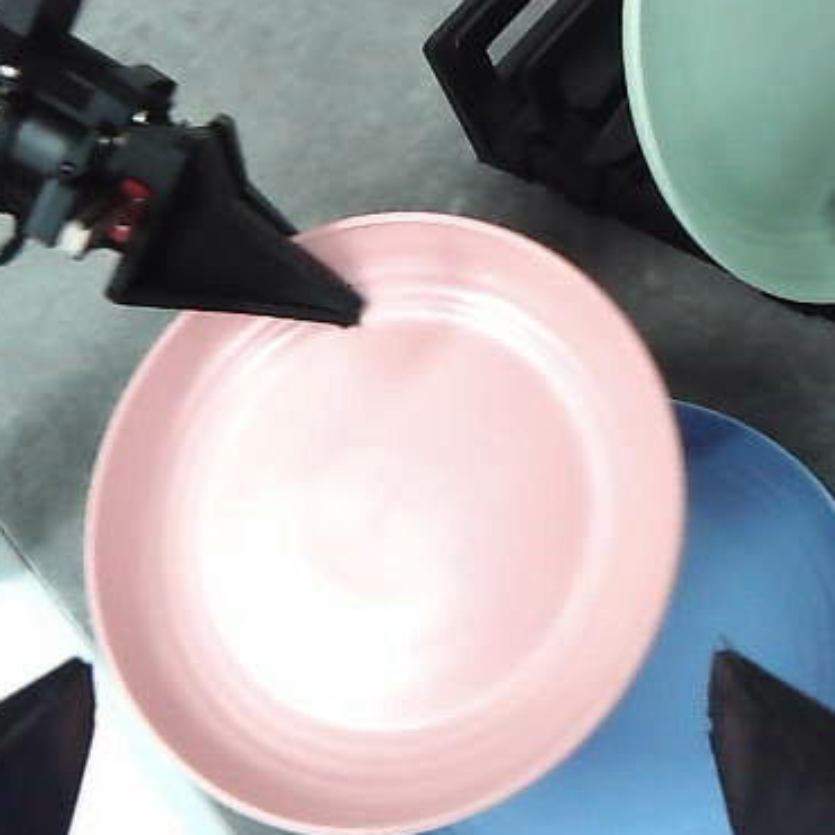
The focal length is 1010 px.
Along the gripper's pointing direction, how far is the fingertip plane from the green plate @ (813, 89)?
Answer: 29.3 cm
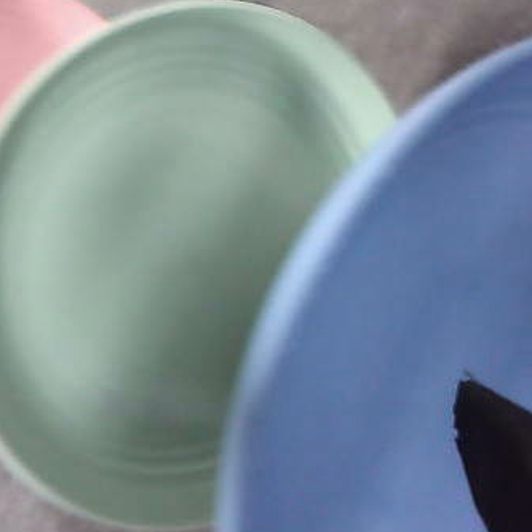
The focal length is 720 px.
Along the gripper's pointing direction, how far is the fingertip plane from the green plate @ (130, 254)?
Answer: 14.9 cm
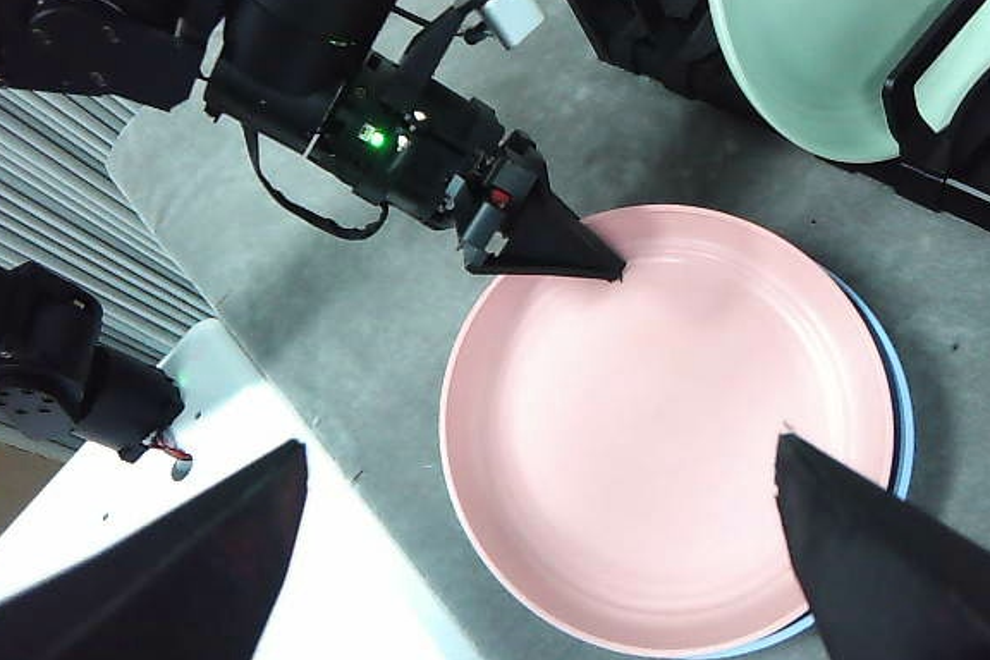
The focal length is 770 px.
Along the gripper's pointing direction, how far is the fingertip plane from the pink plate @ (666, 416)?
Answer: 23.2 cm
